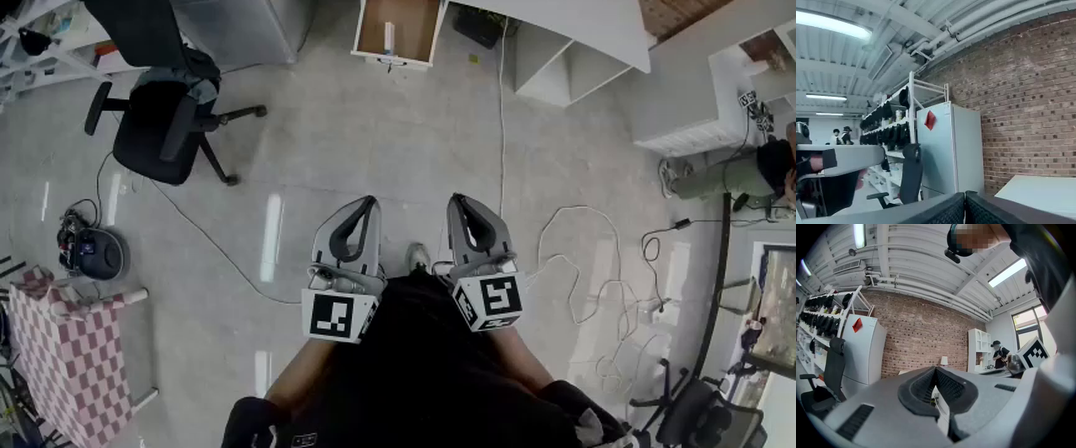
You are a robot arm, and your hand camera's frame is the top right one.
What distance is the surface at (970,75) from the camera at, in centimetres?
Roughly 169.9 centimetres.
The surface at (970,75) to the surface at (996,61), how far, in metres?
Roughly 0.408 metres.
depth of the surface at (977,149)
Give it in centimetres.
Roughly 129.6 centimetres.
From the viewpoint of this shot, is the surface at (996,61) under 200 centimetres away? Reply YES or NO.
YES.
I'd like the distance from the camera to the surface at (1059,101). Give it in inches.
Roughly 33.5 inches.
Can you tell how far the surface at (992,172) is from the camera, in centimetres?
Roughly 129.5 centimetres.
